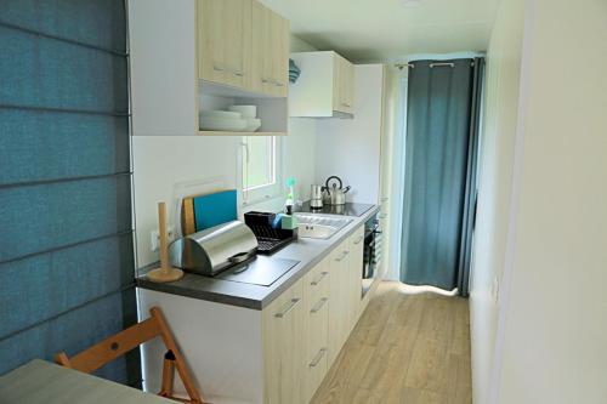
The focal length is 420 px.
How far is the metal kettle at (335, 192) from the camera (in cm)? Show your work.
Edge pixels: (335, 175), (335, 205)
Real size ≈ 28.1 cm
Size in pixels = 205 - 175 = 30 px
Depth = focal length × real size / size in pixels = 420 × 28.1 / 30 = 393.4 cm
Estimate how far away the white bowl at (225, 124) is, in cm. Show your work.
Edge pixels: (199, 124), (246, 125)
Real size ≈ 22.0 cm
Size in pixels = √((246 - 199)² + (125 - 124)²) = 47 px
Depth = focal length × real size / size in pixels = 420 × 22.0 / 47 = 196.6 cm
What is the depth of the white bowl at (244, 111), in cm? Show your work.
Edge pixels: (228, 110), (257, 110)
Real size ≈ 15.1 cm
Size in pixels = 257 - 228 = 29 px
Depth = focal length × real size / size in pixels = 420 × 15.1 / 29 = 218.7 cm
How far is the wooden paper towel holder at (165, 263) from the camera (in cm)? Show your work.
Edge pixels: (159, 202), (178, 279)
Real size ≈ 35.4 cm
Size in pixels = √((178 - 159)² + (279 - 202)²) = 79 px
Depth = focal length × real size / size in pixels = 420 × 35.4 / 79 = 188.2 cm
